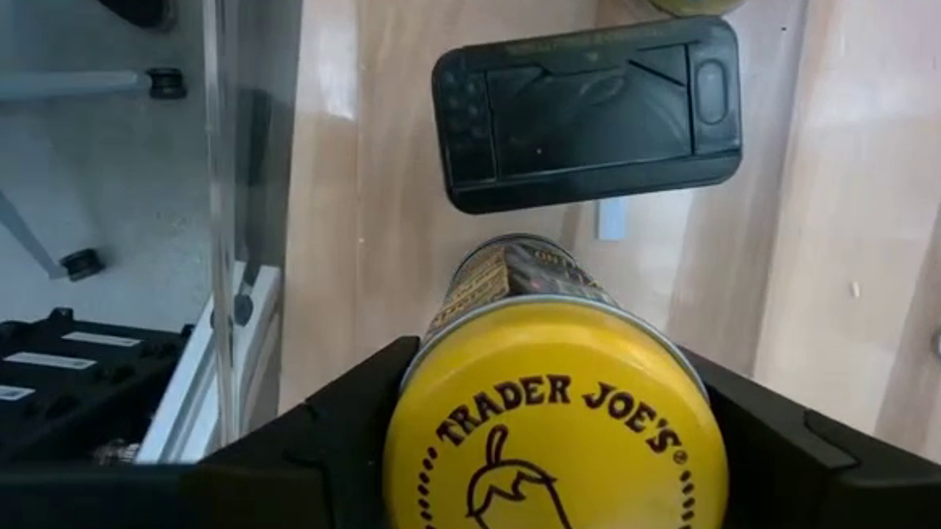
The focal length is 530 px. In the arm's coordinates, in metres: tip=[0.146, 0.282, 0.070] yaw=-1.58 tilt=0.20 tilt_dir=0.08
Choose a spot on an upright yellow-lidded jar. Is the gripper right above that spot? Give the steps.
Upright yellow-lidded jar: pixel (555, 448)
Where the gripper would land: (539, 362)
Gap right in the picture ≈ -0.001 m
Gap up in the picture ≈ 0.002 m
Picture right, in the arm's axes = (cos(yaw), sin(yaw)) = (cos(-1.58), sin(-1.58)) = (-0.009, -1.000)
Picture up, in the arm's axes = (-sin(yaw), cos(yaw)) = (1.000, -0.009)
Move = gap right × picture right + gap up × picture up = -0.001 × (-0.009, -1.000) + 0.002 × (1.000, -0.009) = (0.002, 0.001) m
Target = tip + move = (0.146, 0.282) + (0.002, 0.001) = (0.148, 0.283) m
Length of the move = √(0.002² + 0.001²) = 0.002 m
Lined up (within 0.02 m)? 0.002 < 0.02, so yes
